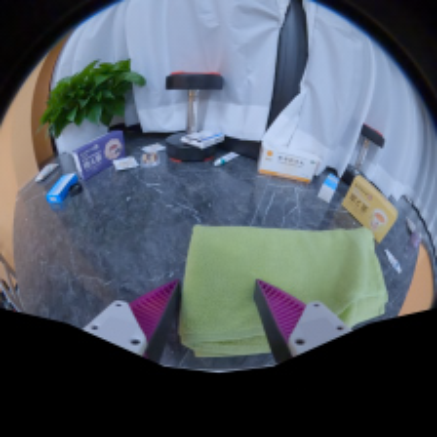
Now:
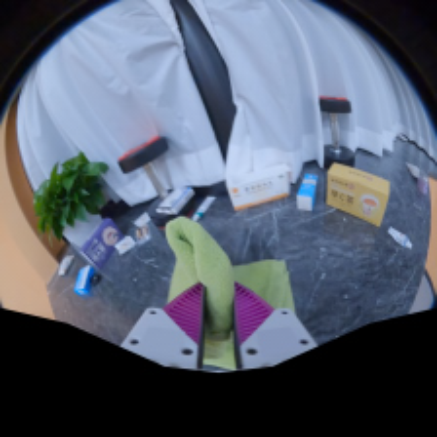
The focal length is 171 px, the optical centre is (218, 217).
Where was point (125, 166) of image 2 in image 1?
[173, 82]
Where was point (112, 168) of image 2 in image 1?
[148, 85]
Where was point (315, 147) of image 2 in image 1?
[340, 159]
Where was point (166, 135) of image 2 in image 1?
[226, 77]
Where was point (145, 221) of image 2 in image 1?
[156, 149]
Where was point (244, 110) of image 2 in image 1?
[306, 95]
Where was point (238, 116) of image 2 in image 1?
[299, 96]
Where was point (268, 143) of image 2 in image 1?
[312, 130]
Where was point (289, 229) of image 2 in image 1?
[310, 207]
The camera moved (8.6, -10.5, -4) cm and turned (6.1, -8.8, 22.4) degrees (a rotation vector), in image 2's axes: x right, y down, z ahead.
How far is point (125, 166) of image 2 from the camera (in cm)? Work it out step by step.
In image 1: (173, 82)
Lens distortion: too large to triangulate
Estimated depth ≈ 41.1 cm
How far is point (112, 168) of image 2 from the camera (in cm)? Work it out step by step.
In image 1: (148, 85)
Lens distortion: too large to triangulate
Estimated depth ≈ 52.5 cm
